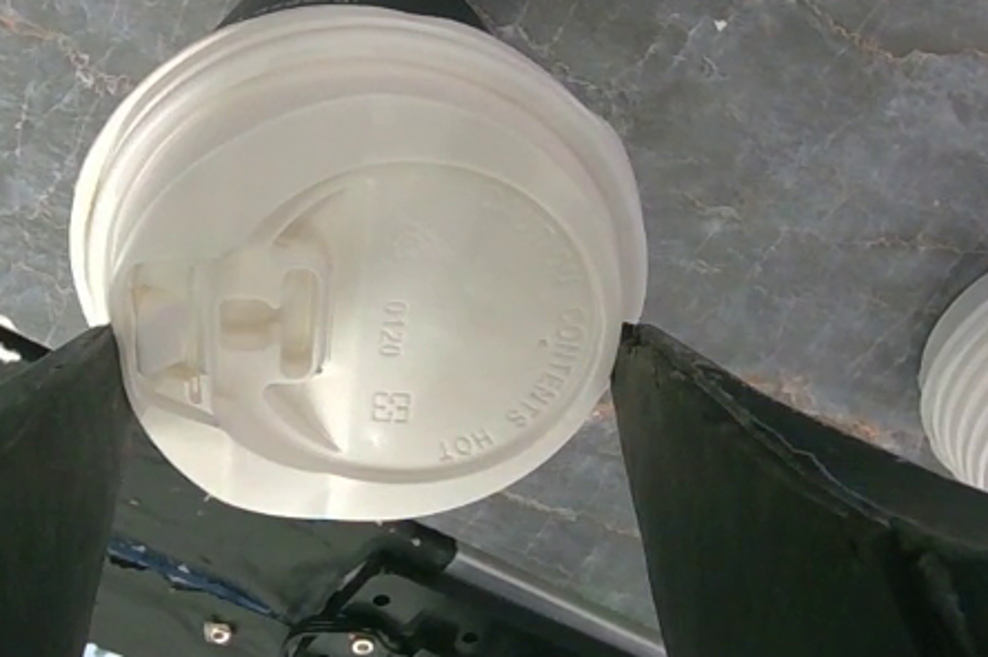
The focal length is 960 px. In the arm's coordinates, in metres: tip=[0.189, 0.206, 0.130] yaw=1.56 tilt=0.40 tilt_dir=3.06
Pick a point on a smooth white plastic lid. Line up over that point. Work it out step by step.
Smooth white plastic lid: at (363, 243)
Spot straight below the gripper: (371, 344)
Gap right in the picture: about -0.001 m
Gap up in the picture: about 0.021 m
Picture right, in the arm's axes = (cos(yaw), sin(yaw)) = (cos(1.56), sin(1.56)) = (0.011, 1.000)
Picture up, in the arm's axes = (-sin(yaw), cos(yaw)) = (-1.000, 0.011)
Move = gap right * picture right + gap up * picture up = -0.001 * (0.011, 1.000) + 0.021 * (-1.000, 0.011) = (-0.021, -0.001) m
Target = tip + move = (0.189, 0.206) + (-0.021, -0.001) = (0.168, 0.205) m
Length of the move = sqrt((-0.021)^2 + (-0.001)^2) = 0.021 m
Lined up to begin with (within 0.02 m)? 0.021 >= 0.02, so no
